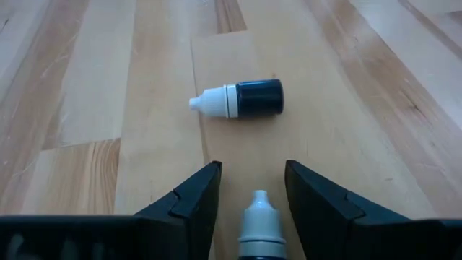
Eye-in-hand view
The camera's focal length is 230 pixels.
### I want to touch the white cap at (262, 242). How should I move, in my own frame?
right: 0.1cm; down: 1.2cm; back: 3.0cm

### Please estimate the fingertips' distance from the bottle at (253, 98).
1: 3.6cm
2: 15.3cm
3: 9.4cm
4: 5.8cm
1: 3.6cm

